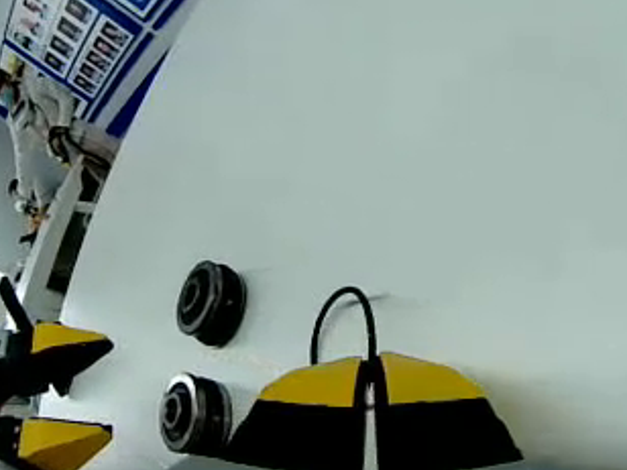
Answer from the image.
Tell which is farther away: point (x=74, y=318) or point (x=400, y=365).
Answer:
Point (x=74, y=318)
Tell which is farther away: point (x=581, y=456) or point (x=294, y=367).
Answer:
Point (x=294, y=367)
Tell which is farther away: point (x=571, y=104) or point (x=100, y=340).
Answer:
Point (x=100, y=340)
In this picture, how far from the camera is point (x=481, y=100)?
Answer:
Around 0.148 m
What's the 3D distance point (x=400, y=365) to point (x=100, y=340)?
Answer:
Around 0.160 m
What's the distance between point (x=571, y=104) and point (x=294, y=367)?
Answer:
Around 0.142 m
